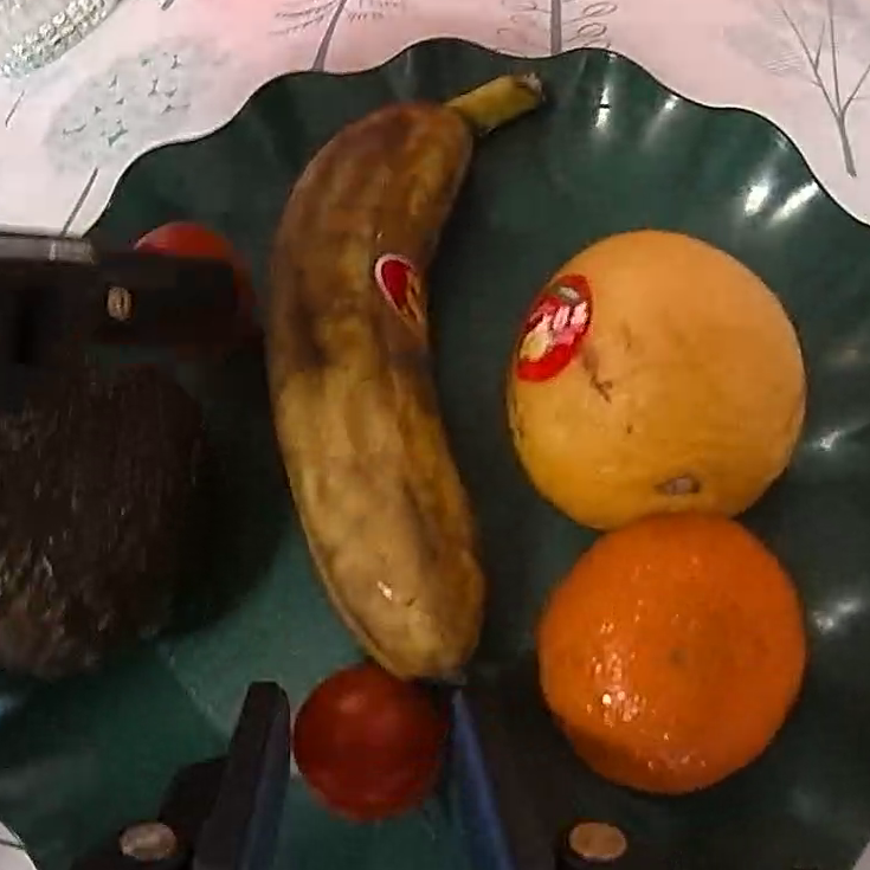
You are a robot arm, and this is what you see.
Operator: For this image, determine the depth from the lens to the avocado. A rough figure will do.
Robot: Approximately 12cm
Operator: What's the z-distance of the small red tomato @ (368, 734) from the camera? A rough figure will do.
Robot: Approximately 11cm
